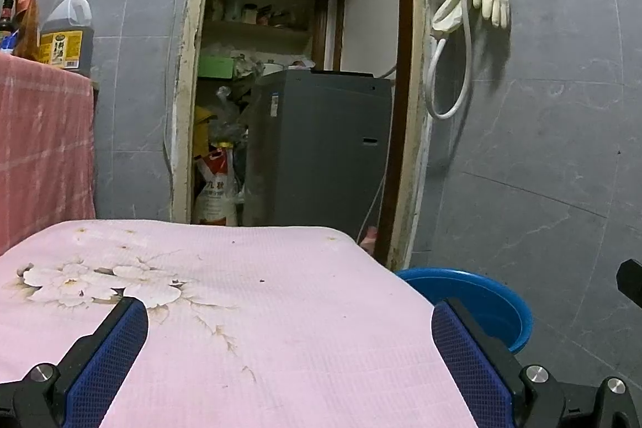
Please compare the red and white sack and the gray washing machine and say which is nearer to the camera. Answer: gray washing machine
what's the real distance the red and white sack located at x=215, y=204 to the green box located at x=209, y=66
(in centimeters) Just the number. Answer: 80.0
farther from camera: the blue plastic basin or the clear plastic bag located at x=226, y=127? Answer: clear plastic bag
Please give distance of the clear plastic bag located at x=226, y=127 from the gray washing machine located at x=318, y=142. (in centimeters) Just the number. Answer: 72.1
